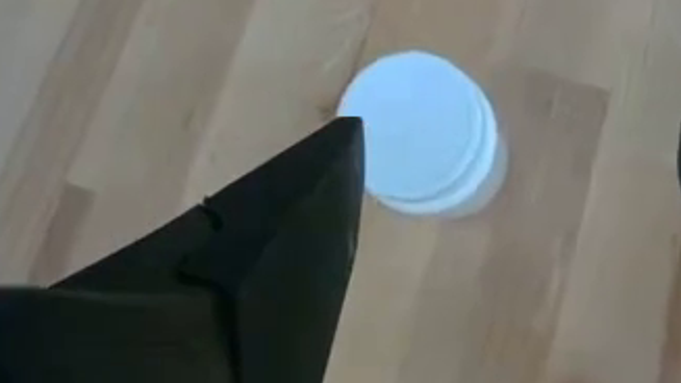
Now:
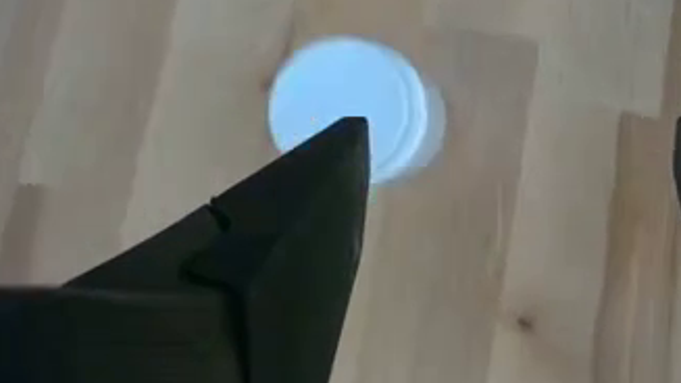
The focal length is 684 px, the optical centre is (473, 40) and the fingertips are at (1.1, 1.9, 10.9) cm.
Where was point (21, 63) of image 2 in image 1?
[89, 66]
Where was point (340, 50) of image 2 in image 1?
[415, 60]
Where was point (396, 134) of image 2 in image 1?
[460, 166]
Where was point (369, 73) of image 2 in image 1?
[443, 86]
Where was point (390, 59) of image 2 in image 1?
[463, 80]
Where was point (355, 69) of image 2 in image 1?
[428, 81]
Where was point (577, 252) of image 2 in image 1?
[636, 320]
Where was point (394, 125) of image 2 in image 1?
[458, 157]
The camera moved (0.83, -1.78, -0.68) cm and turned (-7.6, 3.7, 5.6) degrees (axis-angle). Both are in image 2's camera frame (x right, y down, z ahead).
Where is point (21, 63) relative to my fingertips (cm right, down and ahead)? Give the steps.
Match in image 1: (89, 66)
Lens distortion: small
Corrected for the turn = (89, 66) rotated by (7.6, -3.7, -5.6) degrees = (29, 16)
Disparity in y = 16 − 63 = -47 px
Pixels from centre = 16 − 40 = -24 px
Depth = (focal length × move down − pixels from centre × move ahead) ÷ disparity = (684 × (-1.78) − (-24) × (-0.68)) ÷ (-47) = (-1217.52 − 16.32) ÷ (-47) = -1233.84 ÷ (-47) = 26.3 cm
Right of the camera ≈ -17.6 cm
Down from the camera ≈ 0.9 cm
From the fingertips = (right, down, depth) − fingertips = (-17.6, 0.9, 26.3) − (1.1, 1.9, 10.9) = (-18.7, -1.0, 15.4) cm
Would closing now pinch that exact spot? no
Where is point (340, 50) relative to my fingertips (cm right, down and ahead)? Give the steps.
Match in image 1: (415, 60)
Lens distortion: small
Corrected for the turn = (415, 60) rotated by (7.6, -3.7, -5.6) degrees = (368, -23)
Disparity in y = -23 − 50 = -73 px
Pixels from centre = -23 − 40 = -63 px
Depth = (focal length × move down − pixels from centre × move ahead) ÷ disparity = (684 × (-1.78) − (-63) × (-0.68)) ÷ (-73) = (-1217.52 − 42.84) ÷ (-73) = -1260.36 ÷ (-73) = 17.3 cm
Right of the camera = (x − centre x) × depth ÷ focal length = (340 − 473) × 17.3 ÷ 684 = -3.4 cm
Down from the camera = (y − centre y) × depth ÷ focal length = (50 − 40) × 17.3 ÷ 684 = 0.3 cm
From the fingertips = (right, down, depth) − fingertips = (-3.4, 0.3, 17.3) − (1.1, 1.9, 10.9) = (-4.5, -1.6, 6.4) cm
Would closing now pinch that exact spot? no
